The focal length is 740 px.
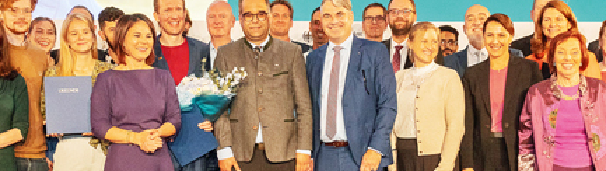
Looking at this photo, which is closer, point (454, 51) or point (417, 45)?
point (417, 45)

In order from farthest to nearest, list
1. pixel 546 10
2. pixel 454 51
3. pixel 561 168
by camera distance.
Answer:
1. pixel 454 51
2. pixel 546 10
3. pixel 561 168

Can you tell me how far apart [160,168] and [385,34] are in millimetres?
3144

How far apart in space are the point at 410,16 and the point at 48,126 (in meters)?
2.34

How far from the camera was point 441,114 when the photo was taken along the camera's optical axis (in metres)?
3.97

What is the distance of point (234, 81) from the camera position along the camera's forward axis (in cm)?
390

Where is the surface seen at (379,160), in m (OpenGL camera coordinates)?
(0.41, -0.39, -3.89)

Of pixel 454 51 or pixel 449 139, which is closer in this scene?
pixel 449 139

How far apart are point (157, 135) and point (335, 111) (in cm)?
92

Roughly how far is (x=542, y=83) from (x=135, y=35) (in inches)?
83.5

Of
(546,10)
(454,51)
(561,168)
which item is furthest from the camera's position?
(454,51)

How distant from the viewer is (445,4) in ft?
20.9

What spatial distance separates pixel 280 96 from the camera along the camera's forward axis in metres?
3.97

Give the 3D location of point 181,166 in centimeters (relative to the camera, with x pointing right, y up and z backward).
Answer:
(-63, -42, -397)

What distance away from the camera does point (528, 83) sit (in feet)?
13.3

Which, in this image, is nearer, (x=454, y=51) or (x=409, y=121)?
(x=409, y=121)

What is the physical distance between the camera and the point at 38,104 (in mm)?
4163

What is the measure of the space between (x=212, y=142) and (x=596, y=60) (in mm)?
2308

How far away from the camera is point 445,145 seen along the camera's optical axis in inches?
156

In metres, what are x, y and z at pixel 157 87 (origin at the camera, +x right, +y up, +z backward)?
(-0.72, -0.01, -3.78)

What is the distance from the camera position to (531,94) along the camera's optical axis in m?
3.89

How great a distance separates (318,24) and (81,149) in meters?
1.89

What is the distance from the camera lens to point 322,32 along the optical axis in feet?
17.0
